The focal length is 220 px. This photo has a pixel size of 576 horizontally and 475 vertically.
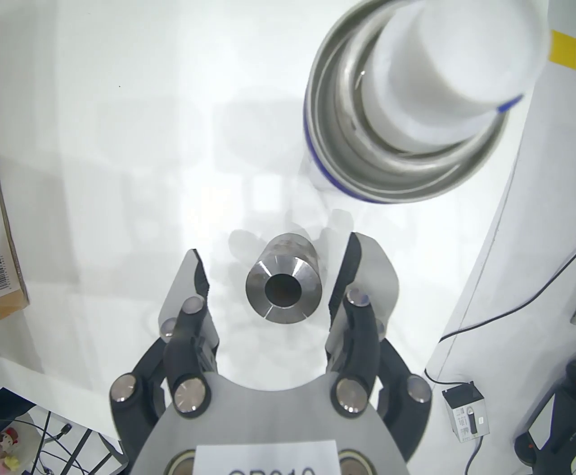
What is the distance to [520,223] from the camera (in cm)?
64.2

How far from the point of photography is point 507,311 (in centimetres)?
71.2

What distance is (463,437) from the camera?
2.538ft

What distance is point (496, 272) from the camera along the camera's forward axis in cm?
67.8

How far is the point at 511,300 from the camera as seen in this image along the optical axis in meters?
0.701

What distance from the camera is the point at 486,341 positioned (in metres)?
0.744
